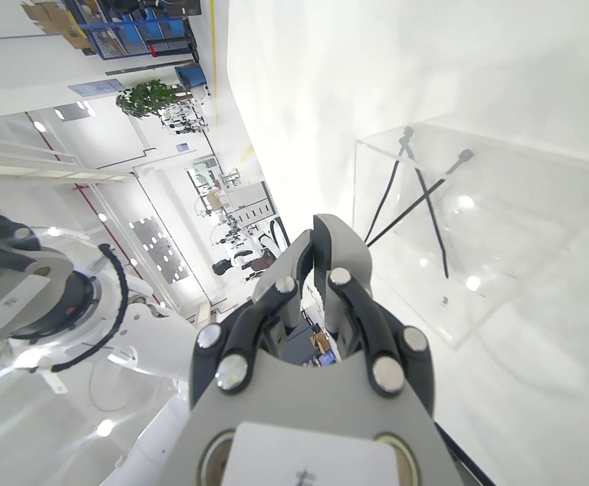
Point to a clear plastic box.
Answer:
[505, 258]

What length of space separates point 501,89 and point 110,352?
427 millimetres

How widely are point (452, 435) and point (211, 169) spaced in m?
7.027

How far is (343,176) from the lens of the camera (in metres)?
0.220

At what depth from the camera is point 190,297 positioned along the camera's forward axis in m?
7.701

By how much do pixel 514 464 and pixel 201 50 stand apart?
5.553 metres

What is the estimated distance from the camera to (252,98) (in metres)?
0.380

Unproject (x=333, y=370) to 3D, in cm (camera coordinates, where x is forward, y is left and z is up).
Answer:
(6.5, -0.7, -4.6)

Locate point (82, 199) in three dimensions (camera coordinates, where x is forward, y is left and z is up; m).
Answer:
(6.900, 7.741, 0.967)

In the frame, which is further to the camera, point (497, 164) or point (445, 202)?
point (445, 202)

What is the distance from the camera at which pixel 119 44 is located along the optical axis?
3.589 m

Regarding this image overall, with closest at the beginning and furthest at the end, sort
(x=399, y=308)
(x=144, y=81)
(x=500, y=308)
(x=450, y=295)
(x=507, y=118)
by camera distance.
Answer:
(x=507, y=118) < (x=500, y=308) < (x=450, y=295) < (x=399, y=308) < (x=144, y=81)

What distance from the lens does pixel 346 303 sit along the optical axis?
0.234 feet

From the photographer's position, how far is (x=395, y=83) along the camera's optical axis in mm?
128

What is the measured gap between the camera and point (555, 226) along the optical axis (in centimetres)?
8.9

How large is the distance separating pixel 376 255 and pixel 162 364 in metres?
0.346

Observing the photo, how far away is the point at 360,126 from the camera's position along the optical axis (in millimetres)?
168

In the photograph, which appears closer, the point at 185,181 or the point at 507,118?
the point at 507,118
